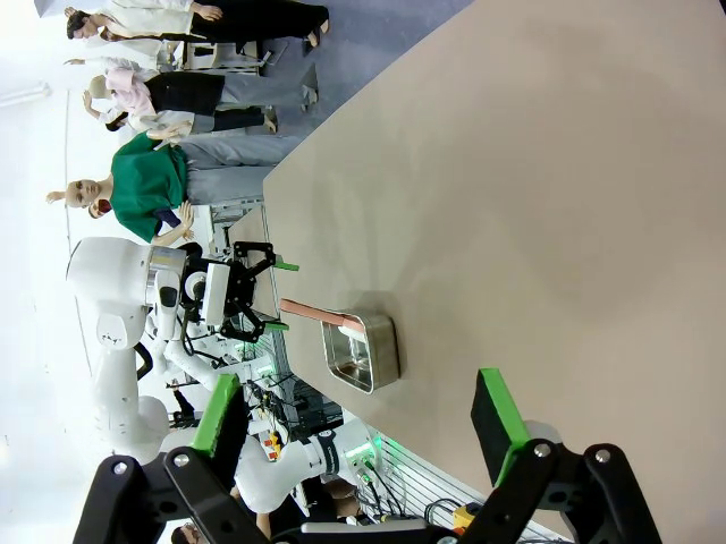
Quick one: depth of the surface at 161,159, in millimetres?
Roughly 1636 mm
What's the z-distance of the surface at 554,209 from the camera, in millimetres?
Roughly 346 mm
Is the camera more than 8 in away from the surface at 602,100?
Yes
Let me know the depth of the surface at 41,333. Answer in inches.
Roughly 133.3 in
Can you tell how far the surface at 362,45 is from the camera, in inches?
Roughly 86.0 in
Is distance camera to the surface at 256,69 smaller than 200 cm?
No
